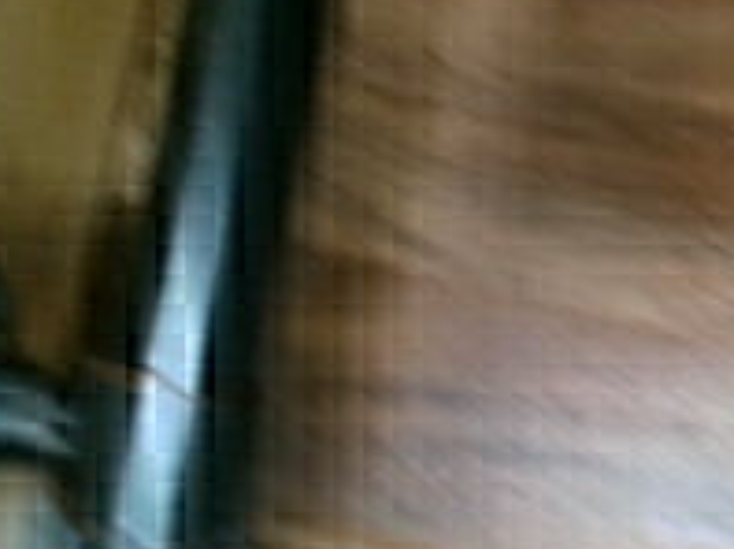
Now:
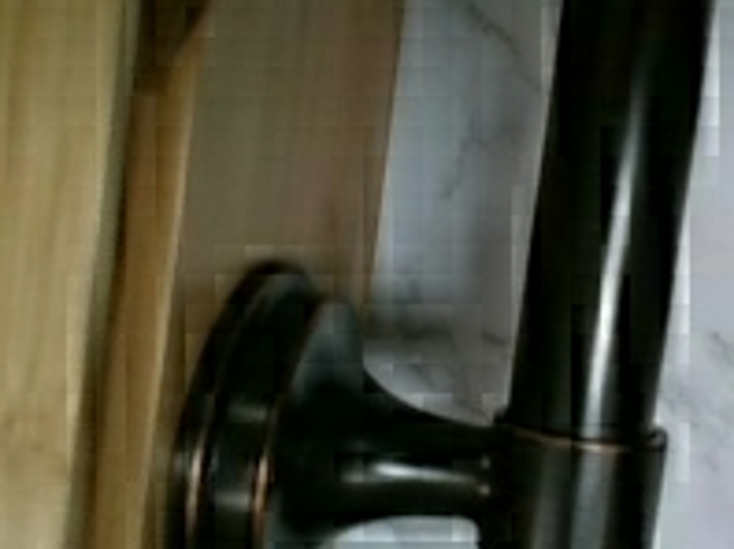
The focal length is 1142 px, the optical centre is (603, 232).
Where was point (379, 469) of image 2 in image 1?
moved
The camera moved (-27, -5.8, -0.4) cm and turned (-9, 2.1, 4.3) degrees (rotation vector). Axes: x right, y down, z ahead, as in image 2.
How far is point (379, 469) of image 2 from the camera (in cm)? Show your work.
Match in image 1: it moved, so can't triangulate
Estimated depth ≈ 14.2 cm
